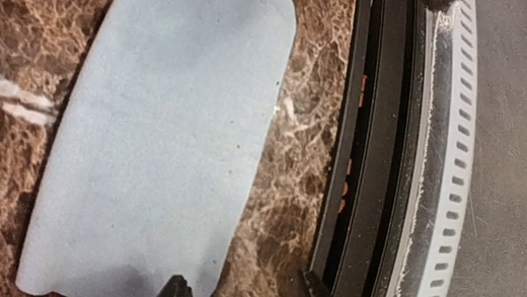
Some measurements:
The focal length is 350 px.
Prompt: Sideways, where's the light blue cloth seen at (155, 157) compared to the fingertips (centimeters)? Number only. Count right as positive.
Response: -2.9

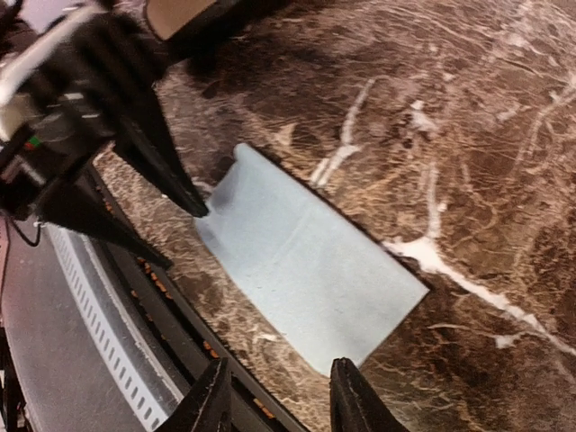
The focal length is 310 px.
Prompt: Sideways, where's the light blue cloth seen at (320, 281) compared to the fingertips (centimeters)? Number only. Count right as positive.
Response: 2.0

